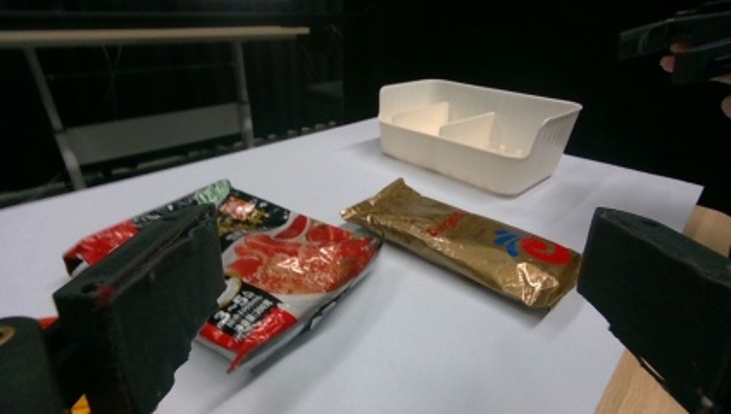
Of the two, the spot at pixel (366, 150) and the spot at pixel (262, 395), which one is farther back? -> I think the spot at pixel (366, 150).
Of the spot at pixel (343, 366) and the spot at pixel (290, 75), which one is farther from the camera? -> I'd go with the spot at pixel (290, 75).
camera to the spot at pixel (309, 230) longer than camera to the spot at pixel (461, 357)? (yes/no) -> Yes
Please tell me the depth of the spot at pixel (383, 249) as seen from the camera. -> I'd estimate 33.5 centimetres.
